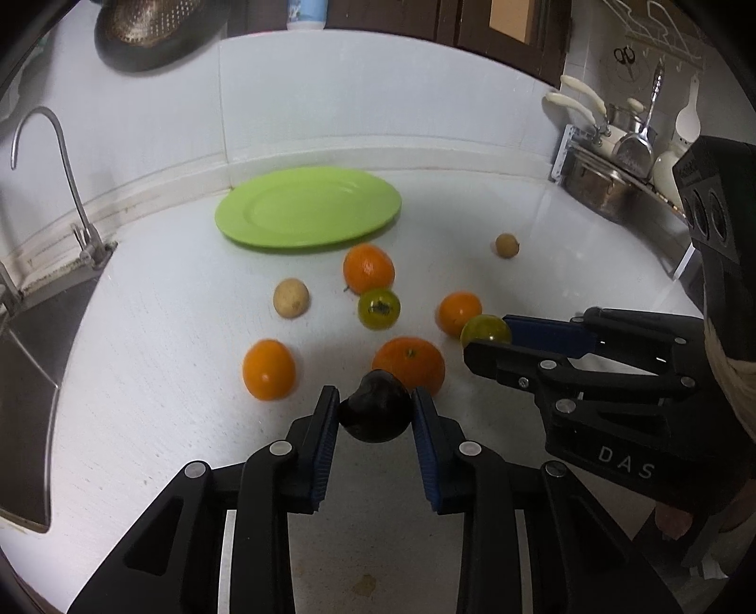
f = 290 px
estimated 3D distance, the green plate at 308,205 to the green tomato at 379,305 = 0.202 meters
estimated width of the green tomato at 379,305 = 0.028 meters
